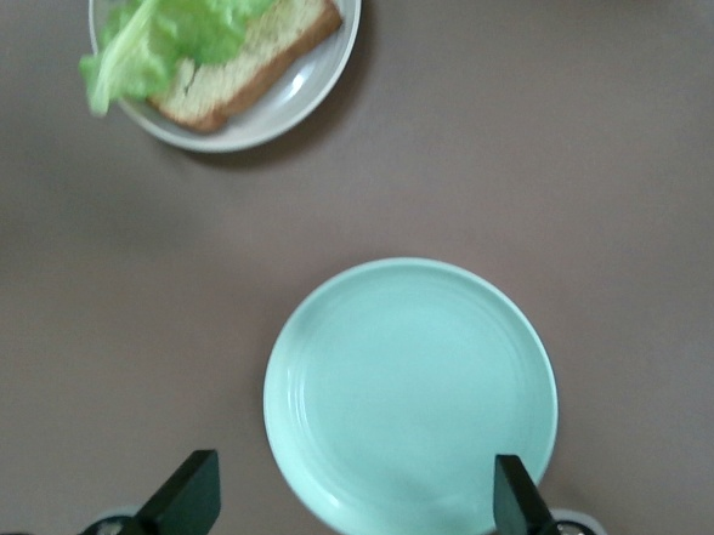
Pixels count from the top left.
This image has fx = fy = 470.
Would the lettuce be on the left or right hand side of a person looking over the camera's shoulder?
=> left
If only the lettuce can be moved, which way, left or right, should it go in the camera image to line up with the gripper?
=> right
